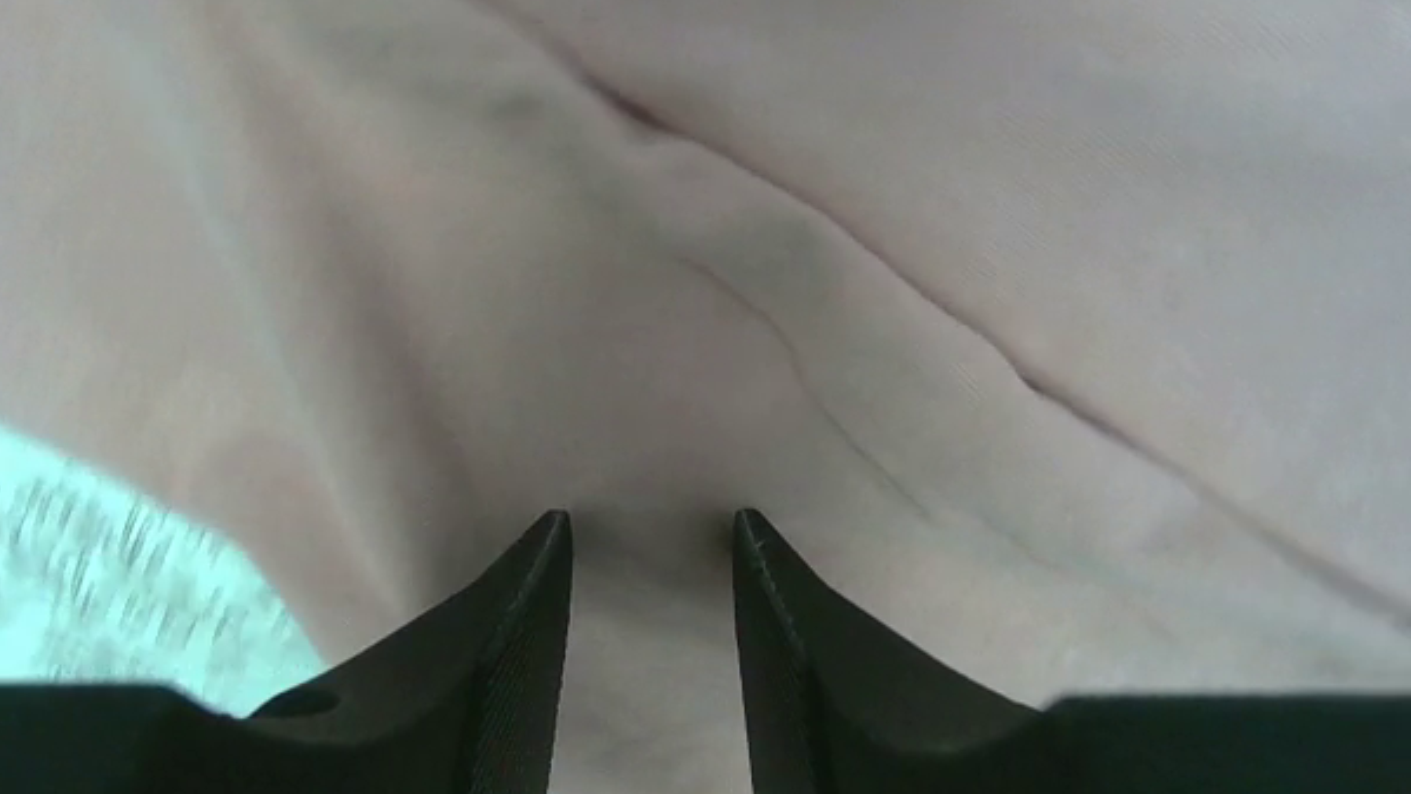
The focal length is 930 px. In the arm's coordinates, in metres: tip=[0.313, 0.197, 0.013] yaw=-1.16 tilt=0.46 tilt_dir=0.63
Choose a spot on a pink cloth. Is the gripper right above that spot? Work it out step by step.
Pink cloth: at (974, 246)
Where the gripper would land: (651, 519)
Gap right in the image ≈ 0.045 m
Gap up in the image ≈ 0.047 m
Image right, in the arm's axes = (cos(yaw), sin(yaw)) = (cos(-1.16), sin(-1.16)) = (0.399, -0.917)
Image up, in the arm's axes = (-sin(yaw), cos(yaw)) = (0.917, 0.399)
Move = gap right * image right + gap up * image up = 0.045 * (0.399, -0.917) + 0.047 * (0.917, 0.399) = (0.061, -0.023) m
Target = tip + move = (0.313, 0.197) + (0.061, -0.023) = (0.374, 0.174) m
Length of the move = sqrt(0.061^2 + (-0.023)^2) = 0.065 m
Lined up (within 0.02 m)? 0.065 >= 0.02, so no
